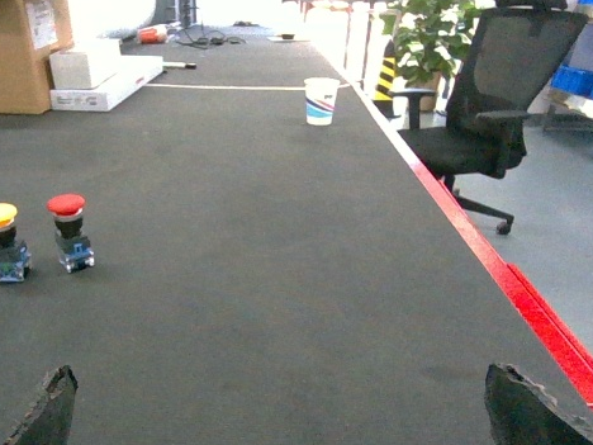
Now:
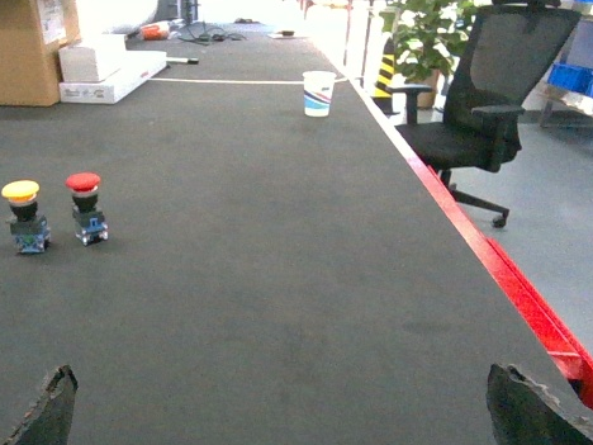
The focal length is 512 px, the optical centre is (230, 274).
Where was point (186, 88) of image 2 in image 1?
[184, 94]
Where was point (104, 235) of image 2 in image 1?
[90, 261]
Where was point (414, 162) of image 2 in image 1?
[424, 176]
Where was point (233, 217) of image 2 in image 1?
[232, 239]
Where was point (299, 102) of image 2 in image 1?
[301, 109]
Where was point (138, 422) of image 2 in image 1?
out of view
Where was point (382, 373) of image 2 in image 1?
[400, 431]
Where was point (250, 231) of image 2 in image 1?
[249, 255]
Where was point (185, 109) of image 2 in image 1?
[182, 117]
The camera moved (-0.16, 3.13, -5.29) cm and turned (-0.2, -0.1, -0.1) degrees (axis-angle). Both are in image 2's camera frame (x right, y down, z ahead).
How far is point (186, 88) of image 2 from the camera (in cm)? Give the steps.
Same point in image 1: (184, 94)
Lens distortion: small
Corrected for the turn = (184, 94) rotated by (0.2, 0.1, 0.1) degrees = (185, 92)
Parallax in y = 92 - 88 = 4 px, too small to triangulate
Depth by eye ~ 142.3 cm
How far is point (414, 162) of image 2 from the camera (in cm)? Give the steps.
Same point in image 1: (424, 176)
Lens distortion: small
Corrected for the turn = (424, 176) rotated by (0.2, 0.1, 0.1) degrees = (425, 174)
Parallax in y = 174 - 162 = 12 px
Pixels from centre = 174 - 274 = -100 px
Depth = (focal length * move down - pixels from centre * move ahead) / parallax = (512 * 3.13 - (-100) * (-5.29)) / 12 = (1602.56 - 529) / 12 = 1073.56 / 12 = 89.5 cm
